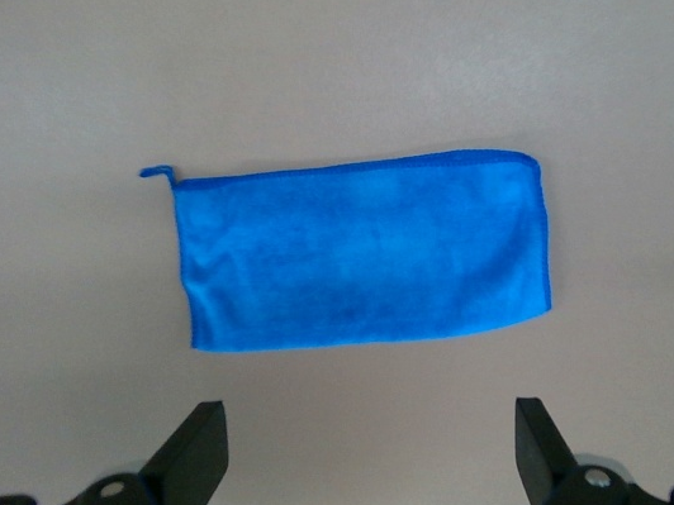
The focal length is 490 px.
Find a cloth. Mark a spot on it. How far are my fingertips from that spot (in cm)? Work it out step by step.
Where the fingertips would meet: at (371, 408), depth ≈ 16.4 cm
Cloth: at (418, 247), depth ≈ 38.2 cm
Forward = object depth − fingertip depth = 38.2 − 16.4 = 21.8 cm
Right of the fingertips ≈ 2.3 cm
Down from the fingertips ≈ -4.6 cm
Distance = √(forward² + right² + down²) = √(21.8² + 2.3² + (-4.6)²) = 22.4 cm
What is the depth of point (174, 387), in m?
0.41
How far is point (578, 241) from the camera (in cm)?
38.0
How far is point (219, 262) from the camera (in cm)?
38.7
